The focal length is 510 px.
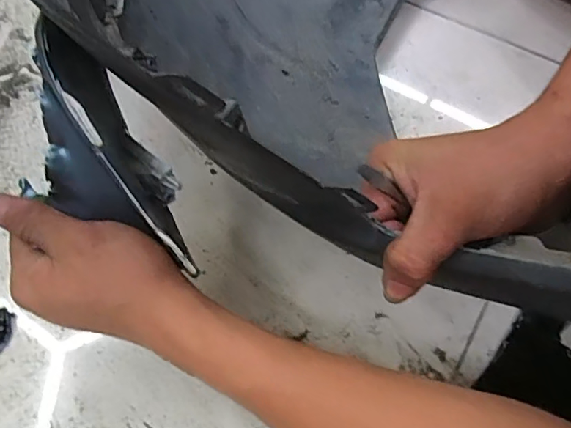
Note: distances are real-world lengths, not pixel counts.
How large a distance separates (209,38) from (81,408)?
0.330m

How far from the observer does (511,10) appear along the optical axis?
23.05 inches

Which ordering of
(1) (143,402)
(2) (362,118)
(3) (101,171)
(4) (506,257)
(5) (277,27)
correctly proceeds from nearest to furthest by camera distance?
(4) (506,257) < (3) (101,171) < (1) (143,402) < (2) (362,118) < (5) (277,27)

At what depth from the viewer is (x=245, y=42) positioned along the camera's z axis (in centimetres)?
48.6

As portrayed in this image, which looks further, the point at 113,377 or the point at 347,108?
the point at 347,108

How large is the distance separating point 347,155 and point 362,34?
15.0 cm

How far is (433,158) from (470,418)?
12.7 centimetres

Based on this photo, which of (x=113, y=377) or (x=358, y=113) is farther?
(x=358, y=113)

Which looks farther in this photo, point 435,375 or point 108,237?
point 435,375

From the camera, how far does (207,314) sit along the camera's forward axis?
0.276m

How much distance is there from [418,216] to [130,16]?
27.0 centimetres

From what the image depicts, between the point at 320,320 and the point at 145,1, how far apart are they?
296 mm

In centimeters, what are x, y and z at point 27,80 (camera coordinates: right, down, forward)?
(-26.9, -13.9, 52.3)

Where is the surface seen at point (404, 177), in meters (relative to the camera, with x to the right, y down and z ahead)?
(0.063, -0.019, 0.276)

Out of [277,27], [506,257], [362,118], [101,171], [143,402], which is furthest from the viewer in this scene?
[277,27]

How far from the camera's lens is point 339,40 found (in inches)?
19.79

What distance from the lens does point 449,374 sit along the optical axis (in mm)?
411

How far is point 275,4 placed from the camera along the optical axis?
1.731ft

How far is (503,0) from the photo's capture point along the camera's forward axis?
59.1cm

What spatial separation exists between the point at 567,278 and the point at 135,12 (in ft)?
1.125

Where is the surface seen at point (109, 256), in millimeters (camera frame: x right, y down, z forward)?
(-92, 22, 266)

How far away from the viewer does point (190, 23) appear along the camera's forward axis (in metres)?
0.450

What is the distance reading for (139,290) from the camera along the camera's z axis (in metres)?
0.269
